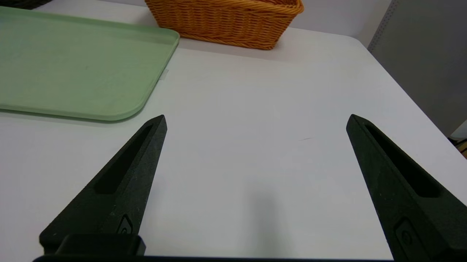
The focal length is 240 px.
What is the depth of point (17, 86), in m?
0.285
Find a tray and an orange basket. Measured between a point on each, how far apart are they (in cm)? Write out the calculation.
Tray: at (72, 65), depth ≈ 33.3 cm
Orange basket: at (226, 18), depth ≈ 41.3 cm
Gap in the image plane ≈ 23.9 cm
Depth gap = 41.3 − 33.3 = 8.0 cm
Total distance = √(gap in the image plane² + depth gap²) = √(23.9² + 8.0²) = 25.2 cm
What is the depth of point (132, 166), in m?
0.083
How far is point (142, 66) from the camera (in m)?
0.354
